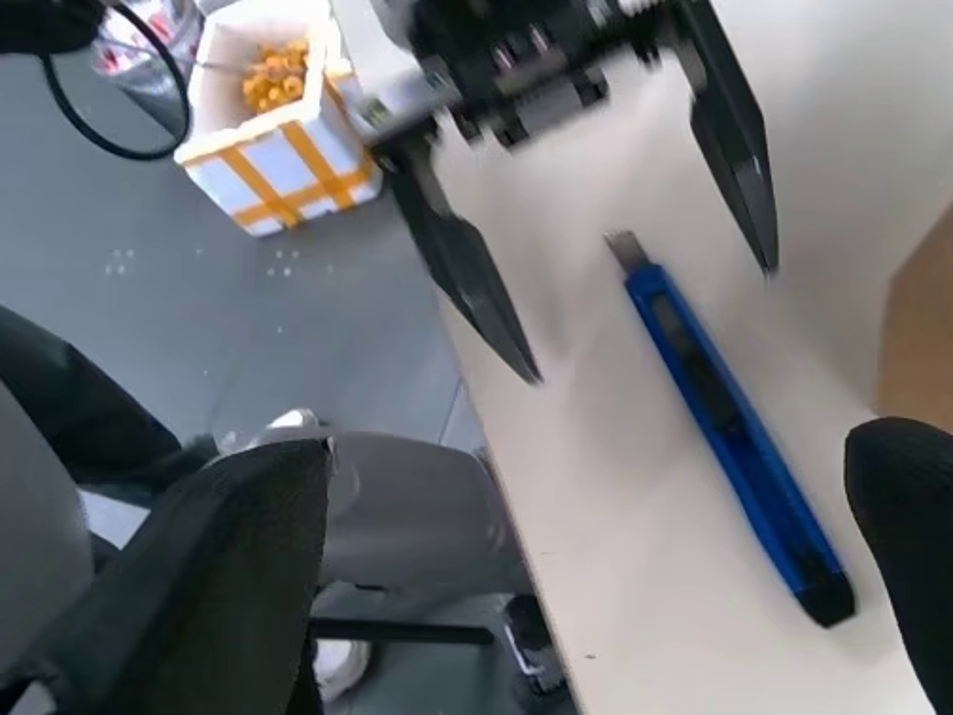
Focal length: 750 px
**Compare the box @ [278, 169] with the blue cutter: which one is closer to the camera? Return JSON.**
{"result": "blue cutter"}

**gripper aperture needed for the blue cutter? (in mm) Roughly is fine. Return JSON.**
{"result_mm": 16}

